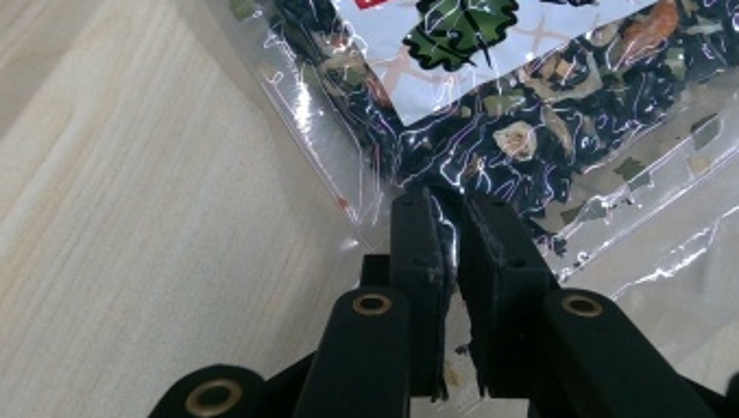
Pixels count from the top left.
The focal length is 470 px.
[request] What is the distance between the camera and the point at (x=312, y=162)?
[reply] 11.2 cm
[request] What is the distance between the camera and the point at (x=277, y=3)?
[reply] 11.3 cm
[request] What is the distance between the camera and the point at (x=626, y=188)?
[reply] 10.8 cm
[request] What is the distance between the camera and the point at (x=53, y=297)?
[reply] 12.5 cm
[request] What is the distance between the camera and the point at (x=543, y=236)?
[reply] 10.2 cm
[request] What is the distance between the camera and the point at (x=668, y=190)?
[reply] 11.1 cm
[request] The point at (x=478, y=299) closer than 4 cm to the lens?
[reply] No
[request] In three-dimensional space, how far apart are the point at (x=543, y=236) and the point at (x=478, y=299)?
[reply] 3.0 cm
